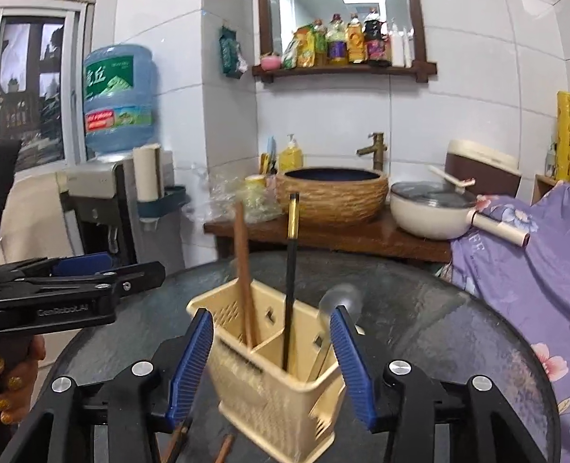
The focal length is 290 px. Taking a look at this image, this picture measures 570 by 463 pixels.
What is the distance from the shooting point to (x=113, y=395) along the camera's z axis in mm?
59

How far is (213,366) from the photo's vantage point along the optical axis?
0.819 feet

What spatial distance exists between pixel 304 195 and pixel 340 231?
0.496ft

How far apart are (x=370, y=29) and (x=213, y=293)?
109.1 cm

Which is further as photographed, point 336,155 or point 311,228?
point 336,155

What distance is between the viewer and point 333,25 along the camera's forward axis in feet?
3.089

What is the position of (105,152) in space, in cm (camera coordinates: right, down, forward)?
(-61.8, -27.9, 84.4)

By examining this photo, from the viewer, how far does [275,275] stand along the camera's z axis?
620 millimetres

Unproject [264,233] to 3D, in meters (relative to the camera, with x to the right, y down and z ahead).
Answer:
(-0.065, 0.006, 0.898)

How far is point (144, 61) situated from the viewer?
78.7cm

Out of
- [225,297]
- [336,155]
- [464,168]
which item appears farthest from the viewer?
[336,155]

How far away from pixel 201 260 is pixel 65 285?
102.5 cm

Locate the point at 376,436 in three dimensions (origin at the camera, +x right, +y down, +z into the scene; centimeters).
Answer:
(10.4, 22.5, 25.0)

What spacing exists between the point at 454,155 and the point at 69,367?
116.5 cm

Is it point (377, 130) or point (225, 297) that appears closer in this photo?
point (225, 297)

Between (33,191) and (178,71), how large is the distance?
67.7 centimetres

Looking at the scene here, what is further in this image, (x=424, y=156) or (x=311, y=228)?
(x=424, y=156)

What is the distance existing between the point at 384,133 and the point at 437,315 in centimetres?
84.8

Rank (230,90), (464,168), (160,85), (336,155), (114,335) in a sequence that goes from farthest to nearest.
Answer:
1. (336,155)
2. (230,90)
3. (160,85)
4. (464,168)
5. (114,335)

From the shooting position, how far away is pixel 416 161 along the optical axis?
1079 mm

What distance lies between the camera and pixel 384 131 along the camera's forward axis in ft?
3.561

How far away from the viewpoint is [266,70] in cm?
107.2

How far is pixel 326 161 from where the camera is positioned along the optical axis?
47.63 inches
